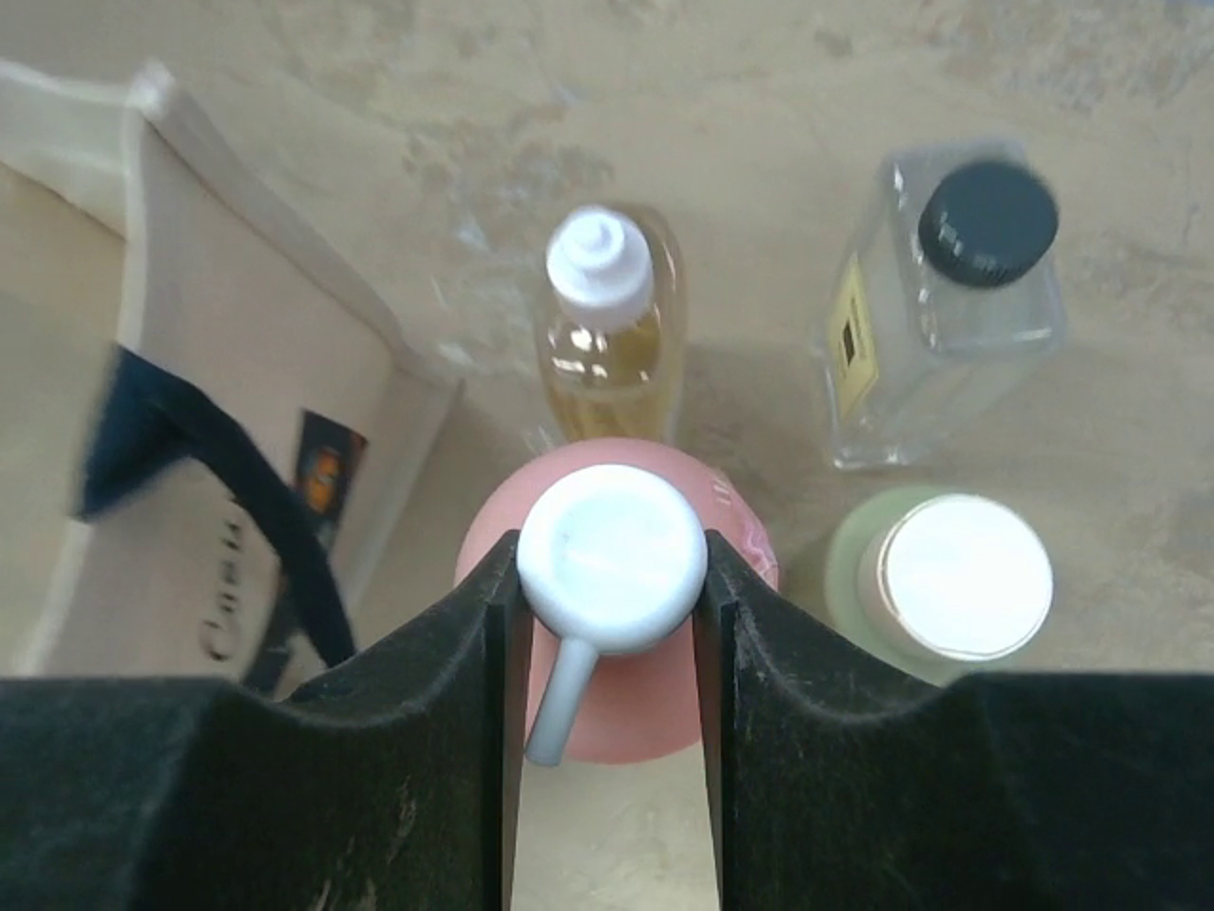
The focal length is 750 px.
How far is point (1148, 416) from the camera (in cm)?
36.5
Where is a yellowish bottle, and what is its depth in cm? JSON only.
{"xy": [613, 308], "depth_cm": 21.5}
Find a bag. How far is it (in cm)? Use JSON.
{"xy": [171, 536], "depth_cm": 18.5}
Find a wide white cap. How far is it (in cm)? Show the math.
Pixel: (600, 260)
Endpoints: (600, 207), (600, 331)
Apparent size = 331 - 207 = 124 px
Actual size ≈ 3.5 cm
Distance = focal length * actual size / apparent size = 750 * 3.5 / 124 = 21.2 cm
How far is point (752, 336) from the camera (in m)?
0.394
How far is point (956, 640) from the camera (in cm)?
20.5
